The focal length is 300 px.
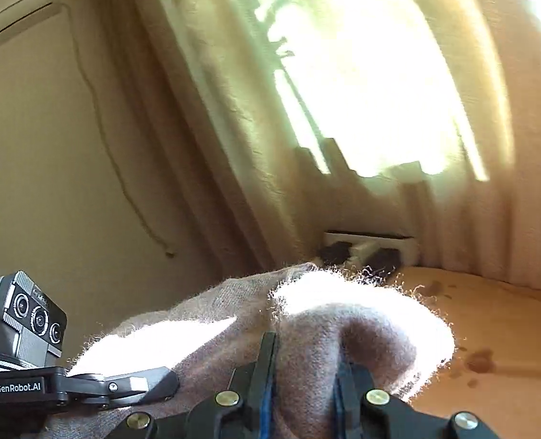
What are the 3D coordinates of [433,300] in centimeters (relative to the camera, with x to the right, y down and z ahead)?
(24.6, 11.8, 38.4)

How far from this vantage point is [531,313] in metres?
0.25

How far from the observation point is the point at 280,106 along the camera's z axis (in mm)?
626

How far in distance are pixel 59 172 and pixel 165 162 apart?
1.465 feet

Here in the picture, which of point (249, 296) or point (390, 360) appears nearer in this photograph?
point (390, 360)

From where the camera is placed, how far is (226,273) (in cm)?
107.5

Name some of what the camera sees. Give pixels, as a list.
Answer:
- sweater (320, 327)

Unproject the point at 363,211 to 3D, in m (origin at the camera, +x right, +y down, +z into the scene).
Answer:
(0.184, -0.019, 0.568)

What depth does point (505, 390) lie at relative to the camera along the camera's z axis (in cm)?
19.0

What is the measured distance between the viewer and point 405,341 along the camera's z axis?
93 mm

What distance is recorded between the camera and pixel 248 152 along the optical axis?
65.2cm

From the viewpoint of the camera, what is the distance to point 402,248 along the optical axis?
506 millimetres

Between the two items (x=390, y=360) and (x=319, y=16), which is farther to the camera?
(x=319, y=16)

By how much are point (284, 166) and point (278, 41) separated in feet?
0.97

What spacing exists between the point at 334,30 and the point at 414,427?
47.1 centimetres

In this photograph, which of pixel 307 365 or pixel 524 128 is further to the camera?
pixel 524 128

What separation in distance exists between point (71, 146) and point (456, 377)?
1.31 metres

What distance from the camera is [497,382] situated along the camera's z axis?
0.675 feet
